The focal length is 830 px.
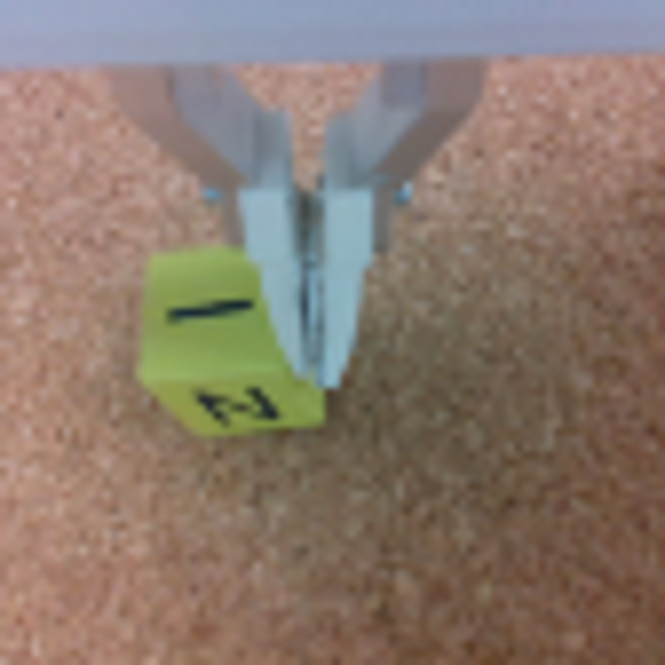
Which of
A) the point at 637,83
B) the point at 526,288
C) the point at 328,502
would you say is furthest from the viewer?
the point at 637,83

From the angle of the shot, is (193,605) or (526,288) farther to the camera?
(526,288)

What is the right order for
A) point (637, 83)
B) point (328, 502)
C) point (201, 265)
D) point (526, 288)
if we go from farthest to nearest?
point (637, 83), point (526, 288), point (328, 502), point (201, 265)

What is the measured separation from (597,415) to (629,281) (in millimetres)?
40

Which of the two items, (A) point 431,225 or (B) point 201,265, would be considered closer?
(B) point 201,265

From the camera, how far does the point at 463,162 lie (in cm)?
24.4

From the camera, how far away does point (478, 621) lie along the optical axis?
0.620ft

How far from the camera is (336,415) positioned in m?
0.213

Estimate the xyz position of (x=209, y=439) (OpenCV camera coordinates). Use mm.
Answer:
(-34, 27, 214)

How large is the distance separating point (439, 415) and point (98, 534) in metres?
0.089

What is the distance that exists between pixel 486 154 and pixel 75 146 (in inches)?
4.98

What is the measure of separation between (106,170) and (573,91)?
143 mm

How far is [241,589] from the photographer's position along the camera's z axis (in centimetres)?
19.7

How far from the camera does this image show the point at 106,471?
213 mm

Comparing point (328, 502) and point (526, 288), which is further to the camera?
point (526, 288)

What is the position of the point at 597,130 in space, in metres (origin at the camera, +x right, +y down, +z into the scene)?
(0.075, -0.059, 0.244)

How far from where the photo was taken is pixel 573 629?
187 mm

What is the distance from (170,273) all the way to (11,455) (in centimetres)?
7.6

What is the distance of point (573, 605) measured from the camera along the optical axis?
18.9 cm

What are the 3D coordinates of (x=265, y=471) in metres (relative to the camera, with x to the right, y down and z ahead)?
(-0.019, 0.035, 0.209)

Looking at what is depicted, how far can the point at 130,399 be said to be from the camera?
22.1cm

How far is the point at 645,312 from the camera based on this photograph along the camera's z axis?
218 mm

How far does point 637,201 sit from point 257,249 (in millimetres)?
107
